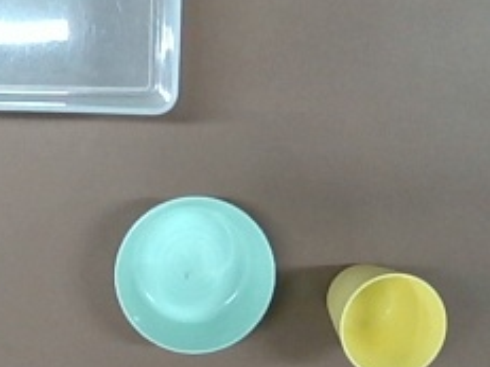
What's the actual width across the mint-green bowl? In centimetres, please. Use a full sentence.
The mint-green bowl is roughly 12.2 cm across.
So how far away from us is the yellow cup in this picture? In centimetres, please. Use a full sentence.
Along the camera's viewing axis, the yellow cup is 62.9 cm out.
